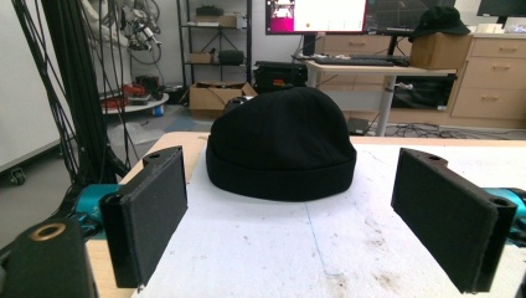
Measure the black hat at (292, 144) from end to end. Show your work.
Real span ≈ 16.6 cm
Edges: (207, 144), (351, 144)
Apparent span = 351 − 207 = 144 px
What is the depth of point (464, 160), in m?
0.379
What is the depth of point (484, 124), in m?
2.620
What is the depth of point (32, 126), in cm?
158.9
